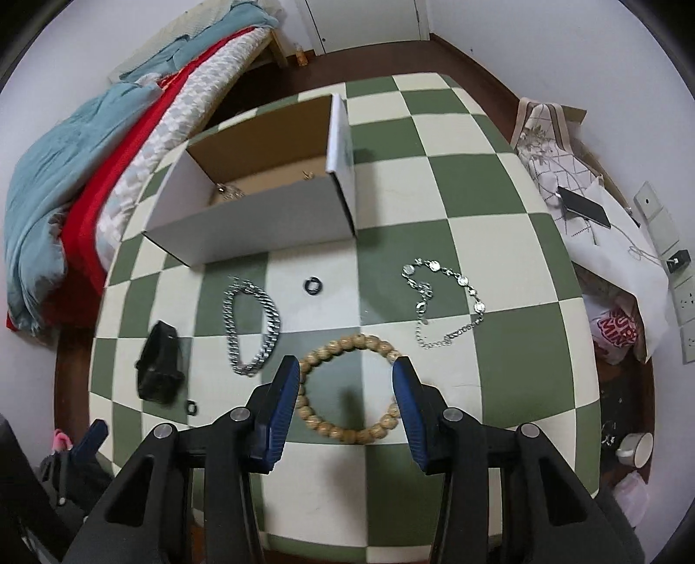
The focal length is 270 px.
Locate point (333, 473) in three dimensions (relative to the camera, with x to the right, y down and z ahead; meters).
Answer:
(-0.008, 0.116, 0.146)

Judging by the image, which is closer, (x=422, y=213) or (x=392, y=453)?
(x=392, y=453)

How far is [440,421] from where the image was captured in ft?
0.230

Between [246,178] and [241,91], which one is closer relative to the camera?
[246,178]

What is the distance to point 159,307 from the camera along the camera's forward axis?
0.766 ft

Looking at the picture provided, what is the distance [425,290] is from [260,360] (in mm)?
127

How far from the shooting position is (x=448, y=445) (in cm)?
6.2

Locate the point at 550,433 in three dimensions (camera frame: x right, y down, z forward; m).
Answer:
(0.135, 0.091, 0.120)

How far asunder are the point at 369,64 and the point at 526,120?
1.314 metres

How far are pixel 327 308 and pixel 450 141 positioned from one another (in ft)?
0.684

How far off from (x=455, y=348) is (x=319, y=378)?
91mm

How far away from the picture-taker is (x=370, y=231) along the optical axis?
0.206m

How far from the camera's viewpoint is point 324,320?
187mm

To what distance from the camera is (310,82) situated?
1.239 m

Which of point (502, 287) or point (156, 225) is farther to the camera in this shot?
point (156, 225)

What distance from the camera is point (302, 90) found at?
3.960 feet

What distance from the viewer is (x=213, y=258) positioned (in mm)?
229

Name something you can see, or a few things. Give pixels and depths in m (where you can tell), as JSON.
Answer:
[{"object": "bead bracelet", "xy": [350, 386]}, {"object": "white cardboard box", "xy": [261, 225], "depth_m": 0.187}, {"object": "thin bracelet", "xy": [443, 303]}, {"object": "small black ring", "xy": [314, 284]}, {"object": "black watch", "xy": [159, 367], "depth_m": 0.175}, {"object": "checkered worktop", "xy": [435, 181], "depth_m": 0.211}]
